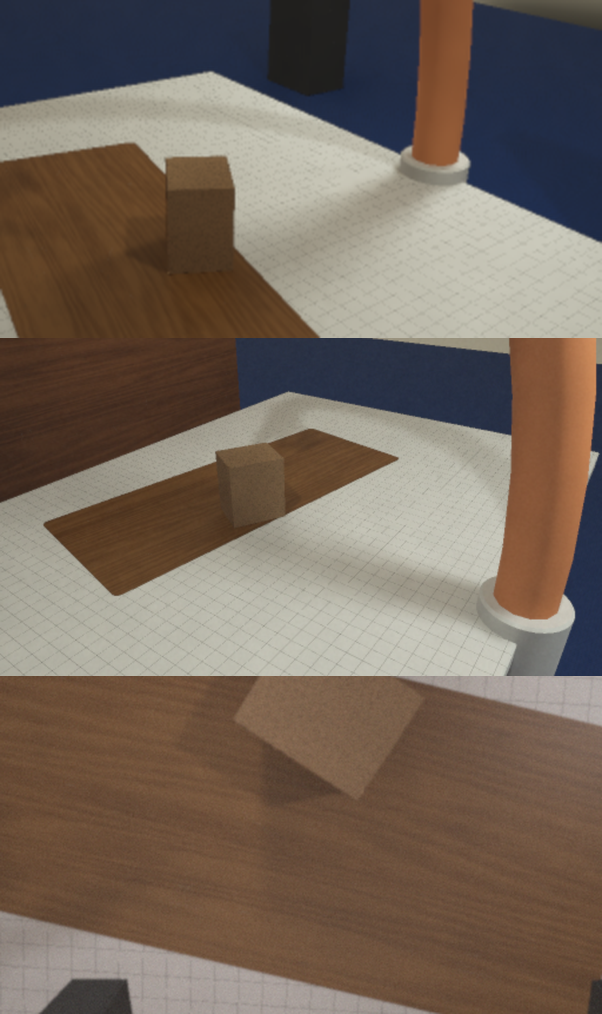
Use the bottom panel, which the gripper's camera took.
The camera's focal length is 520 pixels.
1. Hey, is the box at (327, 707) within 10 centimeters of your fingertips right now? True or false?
False.
